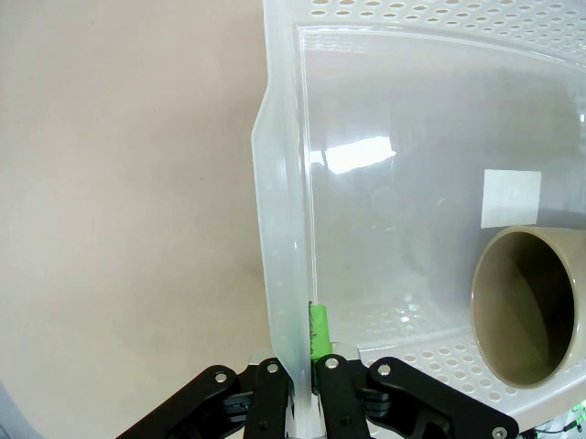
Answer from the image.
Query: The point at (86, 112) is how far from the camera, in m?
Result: 0.187 m
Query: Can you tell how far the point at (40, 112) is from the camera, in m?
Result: 0.187 m
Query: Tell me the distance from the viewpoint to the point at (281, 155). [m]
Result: 0.090 m
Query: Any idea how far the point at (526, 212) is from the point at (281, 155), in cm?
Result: 17.5 cm
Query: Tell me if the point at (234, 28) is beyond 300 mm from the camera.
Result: no
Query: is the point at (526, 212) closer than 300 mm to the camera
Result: yes
